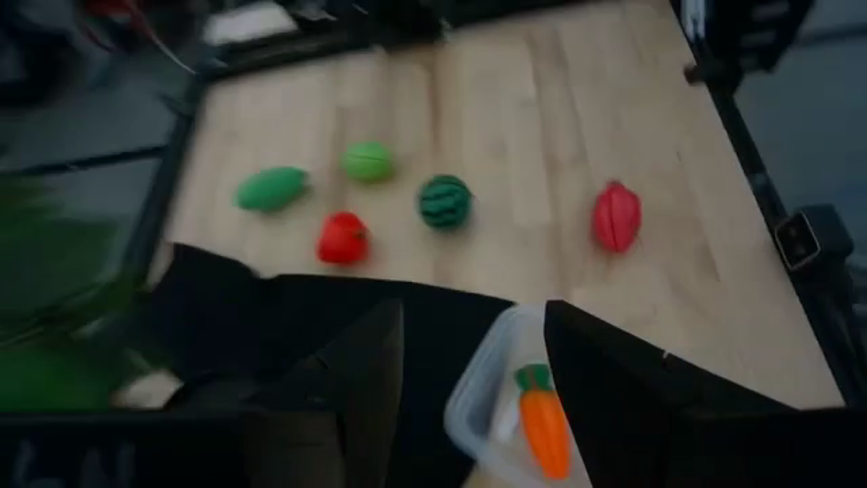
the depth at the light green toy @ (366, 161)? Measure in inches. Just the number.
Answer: 21.3
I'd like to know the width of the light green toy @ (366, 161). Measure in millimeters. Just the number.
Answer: 64
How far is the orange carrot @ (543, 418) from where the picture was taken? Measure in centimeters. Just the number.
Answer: 36.3
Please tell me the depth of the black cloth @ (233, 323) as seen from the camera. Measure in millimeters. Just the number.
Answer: 499
